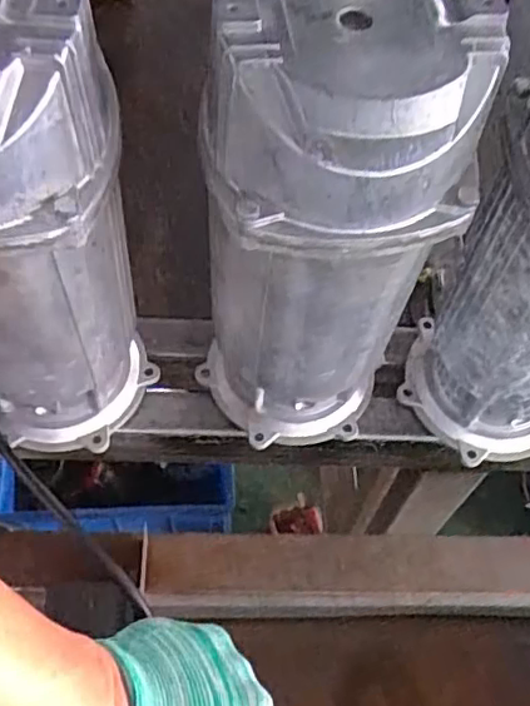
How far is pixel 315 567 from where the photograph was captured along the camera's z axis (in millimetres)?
477

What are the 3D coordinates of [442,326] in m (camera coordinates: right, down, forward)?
(0.118, -0.017, 0.472)

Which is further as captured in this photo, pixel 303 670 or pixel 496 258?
pixel 303 670

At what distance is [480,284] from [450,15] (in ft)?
0.52

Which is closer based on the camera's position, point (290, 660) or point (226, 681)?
point (226, 681)

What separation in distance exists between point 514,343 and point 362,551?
0.581 feet

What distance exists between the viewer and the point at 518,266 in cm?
38.0

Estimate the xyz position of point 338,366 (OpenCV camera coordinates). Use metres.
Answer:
(0.045, 0.008, 0.429)

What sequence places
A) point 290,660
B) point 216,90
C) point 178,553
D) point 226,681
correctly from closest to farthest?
point 216,90, point 226,681, point 178,553, point 290,660

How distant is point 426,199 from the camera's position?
1.055ft

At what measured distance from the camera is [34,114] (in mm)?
281

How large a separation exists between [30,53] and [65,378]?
7.95 inches

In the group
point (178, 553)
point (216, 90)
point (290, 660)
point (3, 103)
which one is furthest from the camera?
point (290, 660)

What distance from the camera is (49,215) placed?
31.0cm

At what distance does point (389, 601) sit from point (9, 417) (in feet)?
0.98

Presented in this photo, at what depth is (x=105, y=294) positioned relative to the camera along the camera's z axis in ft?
1.32

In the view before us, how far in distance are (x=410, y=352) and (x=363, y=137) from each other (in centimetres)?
30.1

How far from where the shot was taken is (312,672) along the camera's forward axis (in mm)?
541

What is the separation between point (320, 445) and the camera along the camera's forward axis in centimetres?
52.7

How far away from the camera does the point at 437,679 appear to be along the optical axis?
53.8cm

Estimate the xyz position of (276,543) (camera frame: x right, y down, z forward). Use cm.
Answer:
(0.8, 13.4, 48.6)

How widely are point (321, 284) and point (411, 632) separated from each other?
0.33 metres
